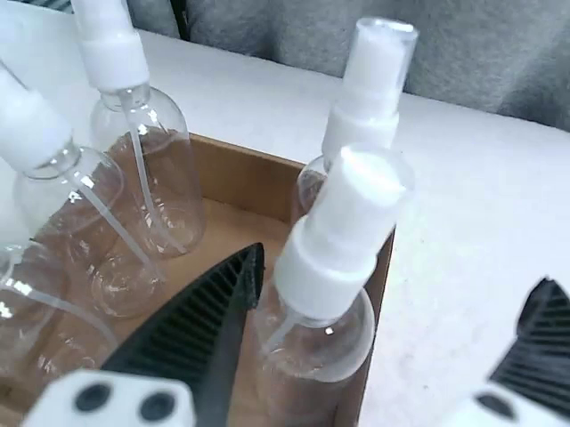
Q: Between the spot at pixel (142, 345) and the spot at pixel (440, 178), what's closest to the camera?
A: the spot at pixel (142, 345)
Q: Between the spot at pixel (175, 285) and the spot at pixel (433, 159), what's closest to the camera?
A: the spot at pixel (175, 285)
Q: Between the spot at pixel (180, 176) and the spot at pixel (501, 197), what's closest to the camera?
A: the spot at pixel (180, 176)
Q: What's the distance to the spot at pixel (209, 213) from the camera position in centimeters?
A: 25.8cm
